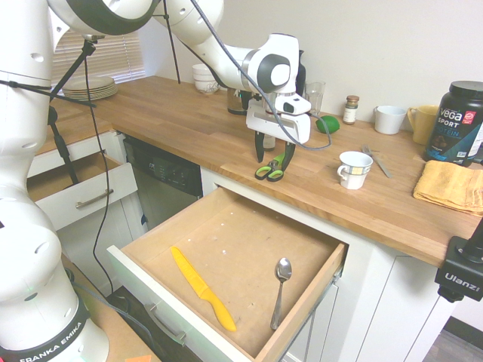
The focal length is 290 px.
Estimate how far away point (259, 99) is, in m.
0.817
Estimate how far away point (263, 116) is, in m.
0.815
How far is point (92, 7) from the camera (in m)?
0.307
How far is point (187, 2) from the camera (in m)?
0.433
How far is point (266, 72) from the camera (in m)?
0.629
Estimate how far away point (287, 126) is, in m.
0.765
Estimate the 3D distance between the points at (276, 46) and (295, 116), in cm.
16.7
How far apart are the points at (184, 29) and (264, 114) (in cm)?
37.9
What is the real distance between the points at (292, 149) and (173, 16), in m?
0.464
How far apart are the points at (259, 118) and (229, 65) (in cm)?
19.1
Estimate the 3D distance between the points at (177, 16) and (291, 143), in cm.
43.4
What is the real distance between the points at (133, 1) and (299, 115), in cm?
48.7
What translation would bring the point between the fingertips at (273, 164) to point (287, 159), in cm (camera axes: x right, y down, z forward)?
3.2, -0.9, -5.5
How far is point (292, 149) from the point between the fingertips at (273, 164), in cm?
8.5
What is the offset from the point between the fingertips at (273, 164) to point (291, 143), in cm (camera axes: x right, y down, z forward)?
3.9, -4.9, -8.5
